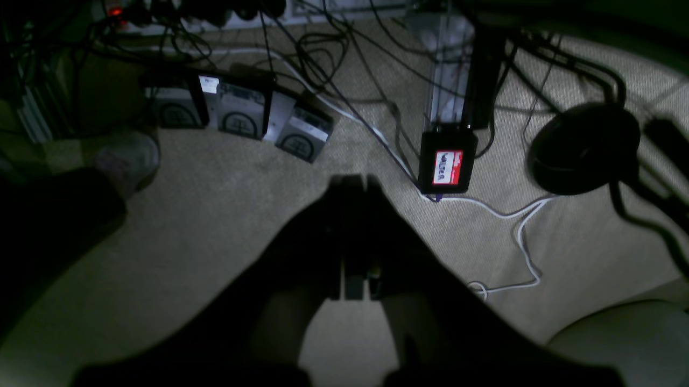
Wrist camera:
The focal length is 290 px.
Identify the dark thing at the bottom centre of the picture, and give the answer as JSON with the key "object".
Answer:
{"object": "gripper"}
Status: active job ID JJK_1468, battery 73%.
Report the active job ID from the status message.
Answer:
The active job ID is JJK_1468.
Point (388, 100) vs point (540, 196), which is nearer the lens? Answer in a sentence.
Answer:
Between point (388, 100) and point (540, 196), the one closer to the camera is point (388, 100).
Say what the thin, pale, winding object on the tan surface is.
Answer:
It is a thin white cable.
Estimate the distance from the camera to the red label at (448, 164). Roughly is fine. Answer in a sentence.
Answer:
Seen from the camera, the red label at (448, 164) lies at a depth of 53 cm.
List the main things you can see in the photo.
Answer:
There are tangled cables, a row of small grey and black box-like items, a black item with a red and white label, a round black object, and a dark gripper on a tan surface.
